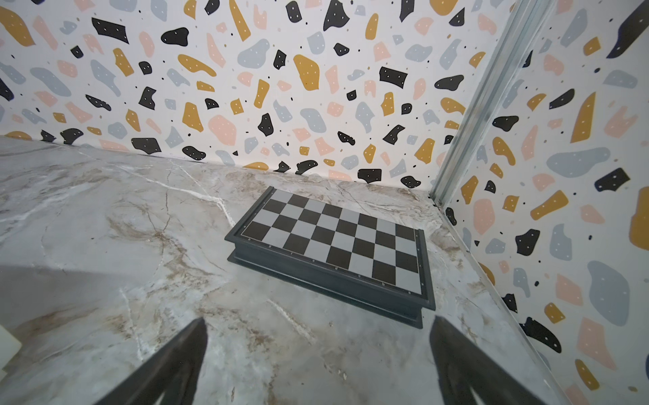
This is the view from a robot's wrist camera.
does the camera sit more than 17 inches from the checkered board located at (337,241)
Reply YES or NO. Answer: NO
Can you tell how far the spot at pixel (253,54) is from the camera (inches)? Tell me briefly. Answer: Approximately 16.0 inches.
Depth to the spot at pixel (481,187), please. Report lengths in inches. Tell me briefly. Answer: 17.2 inches, roughly.
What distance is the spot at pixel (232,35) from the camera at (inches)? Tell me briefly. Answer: That's 15.4 inches.
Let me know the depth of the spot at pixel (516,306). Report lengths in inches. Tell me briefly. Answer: Its depth is about 13.7 inches.
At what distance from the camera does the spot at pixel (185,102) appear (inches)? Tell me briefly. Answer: Depth: 17.7 inches.
